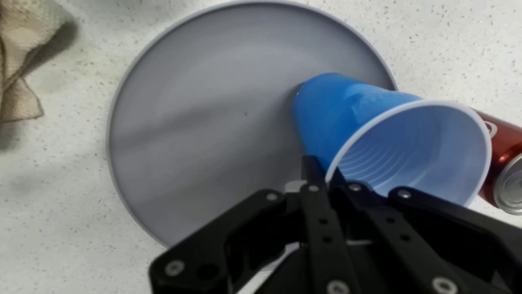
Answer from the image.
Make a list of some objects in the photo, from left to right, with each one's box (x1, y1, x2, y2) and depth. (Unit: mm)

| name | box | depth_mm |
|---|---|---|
| beige cloth towel | [0, 0, 70, 122] | 205 |
| gray plate | [108, 2, 396, 246] | 263 |
| red soda can | [477, 111, 522, 215] | 201 |

